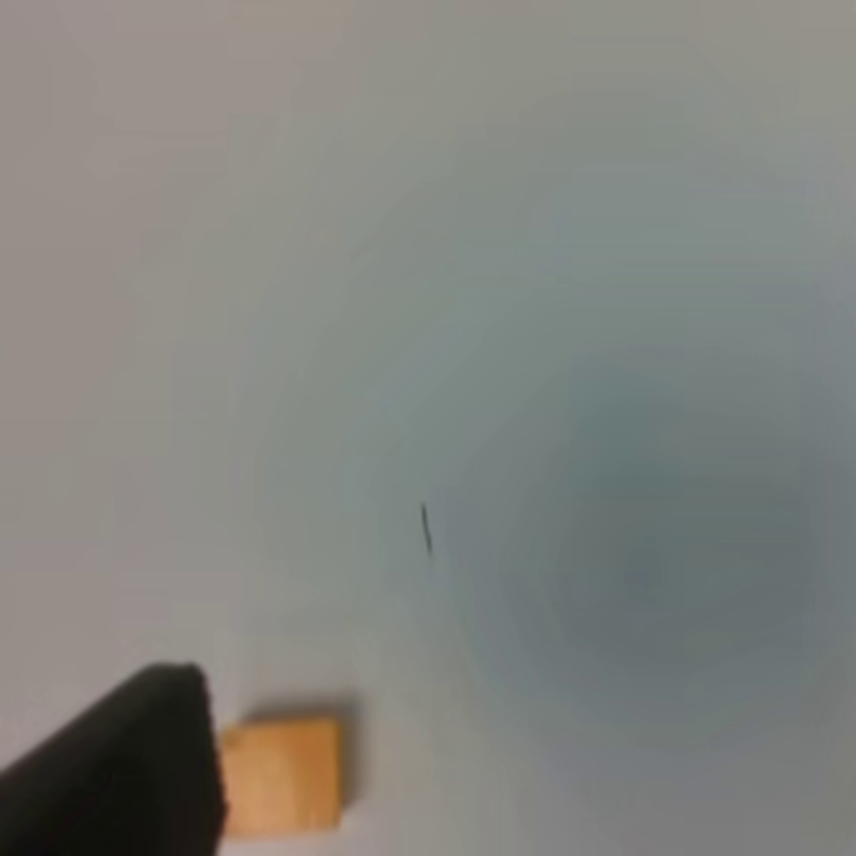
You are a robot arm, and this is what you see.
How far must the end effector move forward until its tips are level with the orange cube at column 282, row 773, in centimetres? 20.9 cm
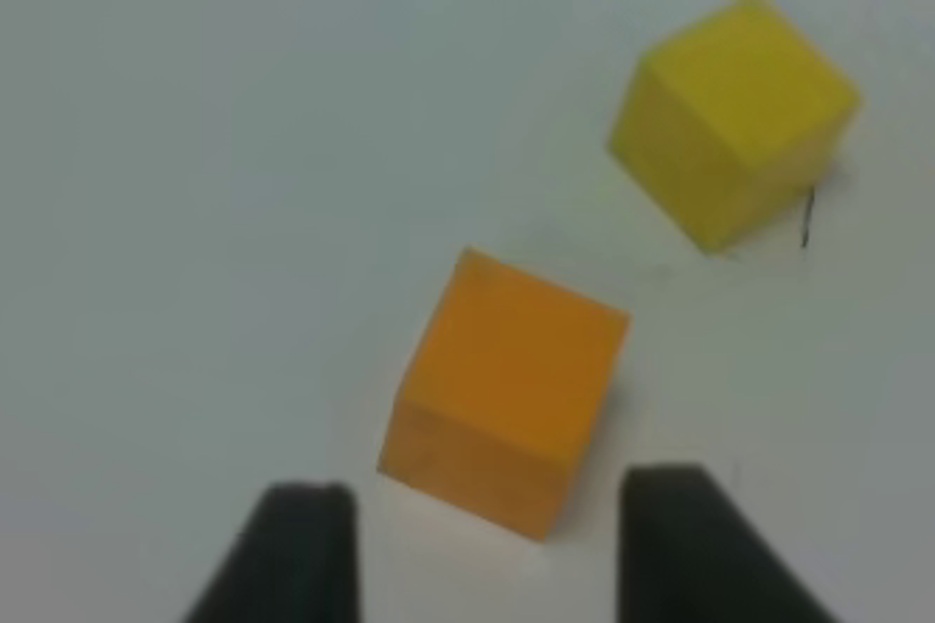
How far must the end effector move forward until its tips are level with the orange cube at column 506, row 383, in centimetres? 21.3 cm
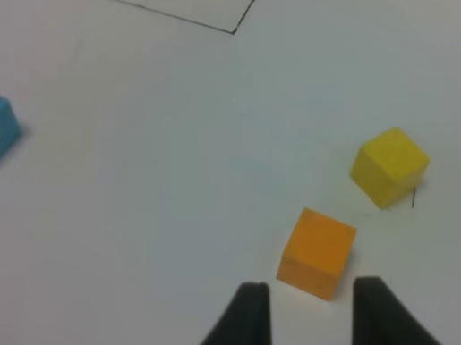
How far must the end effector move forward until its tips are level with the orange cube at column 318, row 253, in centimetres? 21.1 cm
